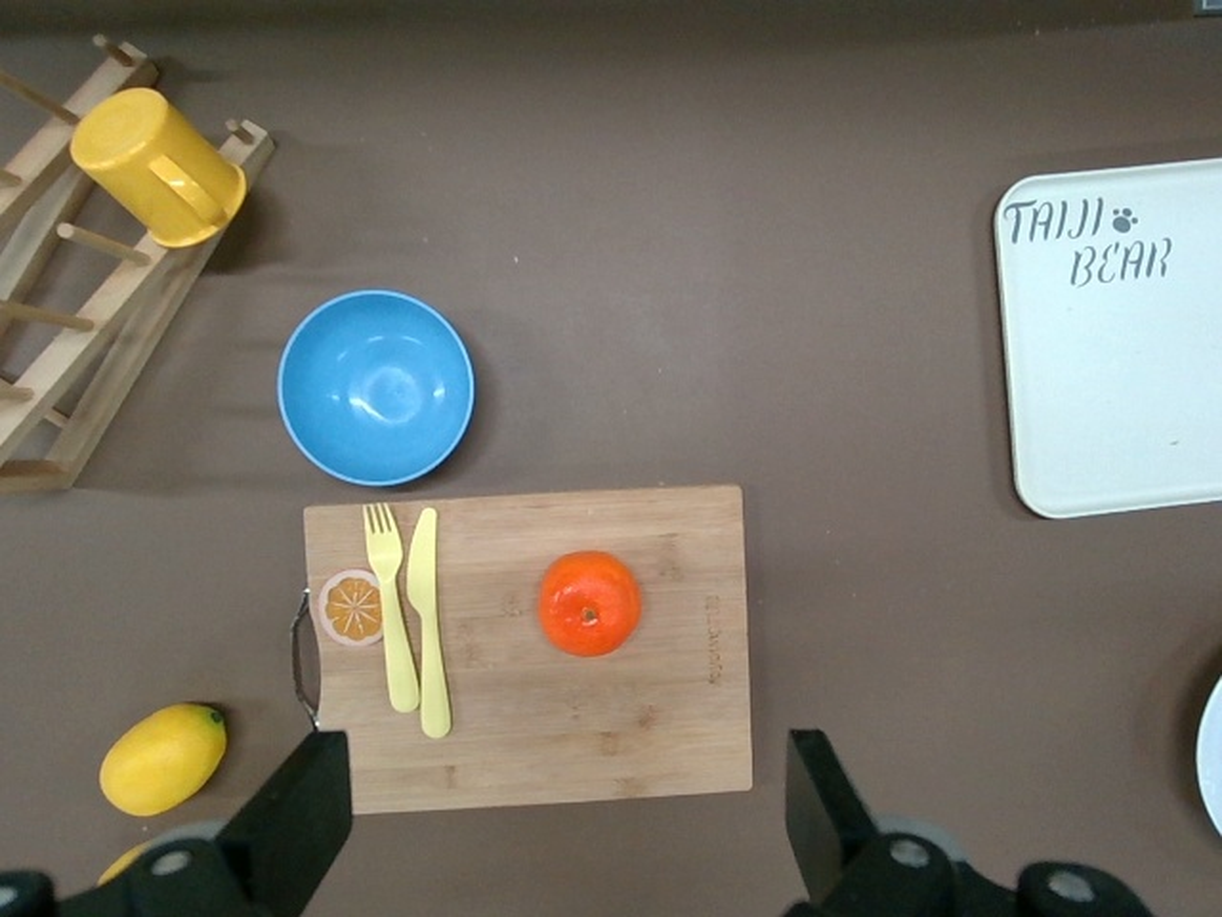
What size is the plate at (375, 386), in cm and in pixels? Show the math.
Physical size ≈ 13.6 cm
Opposite edges: (279, 387), (474, 387)
Apparent size = 474 - 279 = 195 px
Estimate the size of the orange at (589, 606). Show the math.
Physical size ≈ 7.3 cm
Opposite edges: (589, 551), (589, 656)
Apparent size = 656 - 551 = 105 px
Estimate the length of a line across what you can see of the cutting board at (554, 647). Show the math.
Physical size ≈ 32.4 cm
Opposite edges: (319, 661), (746, 636)
Apparent size = sqrt((746 - 319)^2 + (661 - 636)^2) = 428 px
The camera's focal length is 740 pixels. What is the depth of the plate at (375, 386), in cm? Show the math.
Depth = focal length * physical size / apparent size = 740 * 13.6 / 195 = 51.6 cm
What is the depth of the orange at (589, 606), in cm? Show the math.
Depth = focal length * physical size / apparent size = 740 * 7.3 / 105 = 51.4 cm
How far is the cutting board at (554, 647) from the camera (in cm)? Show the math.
Depth = focal length * physical size / apparent size = 740 * 32.4 / 428 = 56.0 cm
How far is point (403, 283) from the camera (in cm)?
56.2
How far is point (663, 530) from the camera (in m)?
0.563
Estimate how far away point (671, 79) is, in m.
0.562
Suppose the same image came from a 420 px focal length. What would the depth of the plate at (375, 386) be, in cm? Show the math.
Depth = focal length * physical size / apparent size = 420 * 13.6 / 195 = 29.3 cm
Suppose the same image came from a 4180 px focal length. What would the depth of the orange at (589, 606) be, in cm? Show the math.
Depth = focal length * physical size / apparent size = 4180 * 7.3 / 105 = 290.6 cm
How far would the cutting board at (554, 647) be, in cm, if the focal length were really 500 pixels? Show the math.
Depth = focal length * physical size / apparent size = 500 * 32.4 / 428 = 37.9 cm
